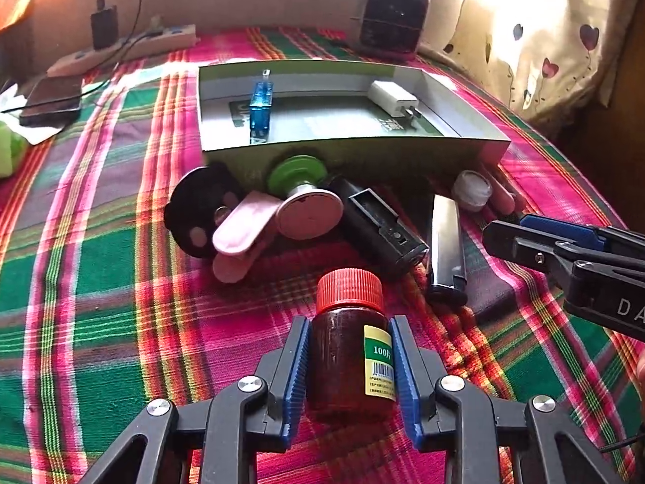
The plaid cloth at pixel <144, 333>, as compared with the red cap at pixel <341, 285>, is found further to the left in the image.
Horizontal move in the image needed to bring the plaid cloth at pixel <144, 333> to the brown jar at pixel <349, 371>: right.
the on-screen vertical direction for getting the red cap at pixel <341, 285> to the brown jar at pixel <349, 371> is down
